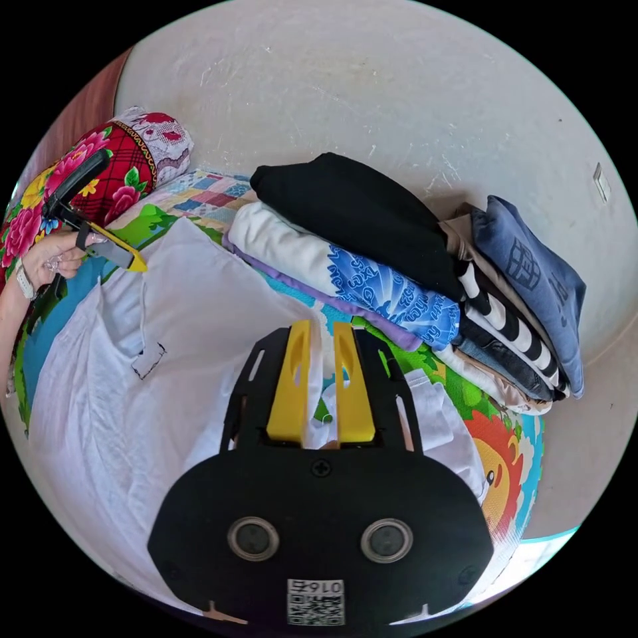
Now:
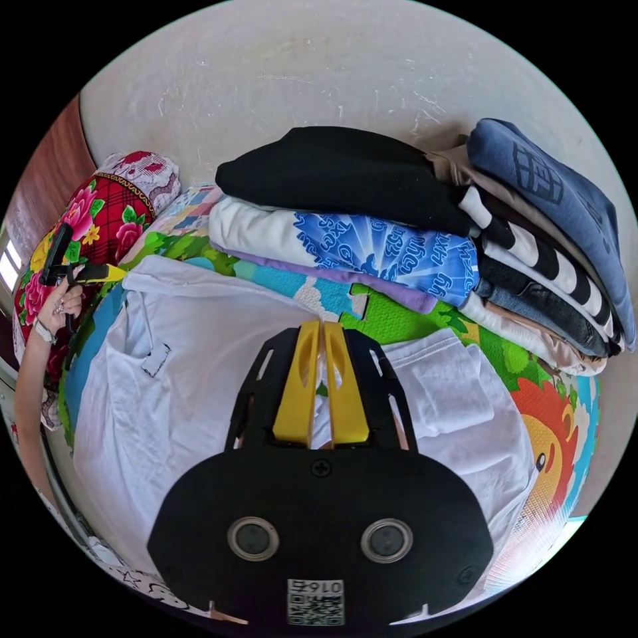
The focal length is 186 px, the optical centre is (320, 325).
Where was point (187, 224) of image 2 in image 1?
[188, 208]
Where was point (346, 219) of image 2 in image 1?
[374, 266]
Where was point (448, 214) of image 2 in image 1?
[450, 283]
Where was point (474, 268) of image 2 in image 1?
[457, 325]
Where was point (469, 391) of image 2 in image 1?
[435, 419]
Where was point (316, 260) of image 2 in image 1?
[337, 292]
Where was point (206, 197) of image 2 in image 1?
[213, 185]
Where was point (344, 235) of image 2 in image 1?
[371, 280]
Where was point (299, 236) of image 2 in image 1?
[329, 268]
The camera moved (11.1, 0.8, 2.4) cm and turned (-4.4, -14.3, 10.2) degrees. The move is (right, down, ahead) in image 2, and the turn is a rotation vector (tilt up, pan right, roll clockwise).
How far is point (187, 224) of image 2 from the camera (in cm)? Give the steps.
Match in image 1: (188, 208)
Lens distortion: too large to triangulate
Estimated depth ≈ 57.4 cm
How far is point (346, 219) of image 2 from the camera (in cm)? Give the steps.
Match in image 1: (374, 266)
Lens distortion: too large to triangulate
Estimated depth ≈ 25.8 cm
